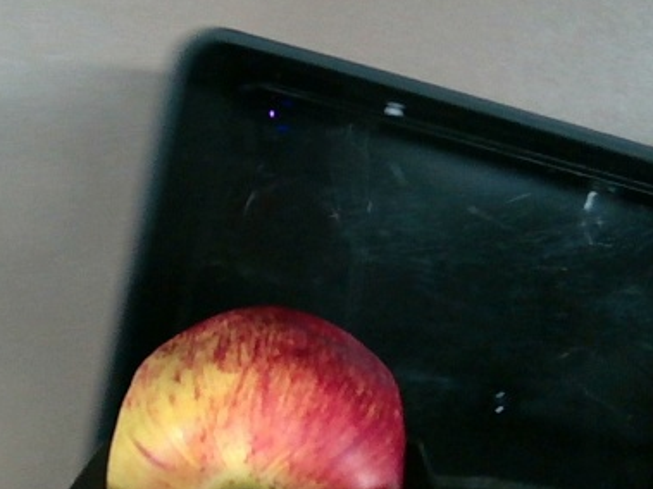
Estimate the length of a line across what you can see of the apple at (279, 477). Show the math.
Physical size ≈ 6.1 cm
Opposite edges: (107, 477), (404, 477)
Apparent size = 404 - 107 = 297 px
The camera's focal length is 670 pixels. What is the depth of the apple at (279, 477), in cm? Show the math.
Distance = focal length * physical size / apparent size = 670 * 6.1 / 297 = 13.8 cm
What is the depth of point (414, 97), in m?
0.191
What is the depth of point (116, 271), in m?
0.293
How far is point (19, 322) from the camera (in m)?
0.298
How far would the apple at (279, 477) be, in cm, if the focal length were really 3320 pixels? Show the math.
Distance = focal length * physical size / apparent size = 3320 * 6.1 / 297 = 68.2 cm
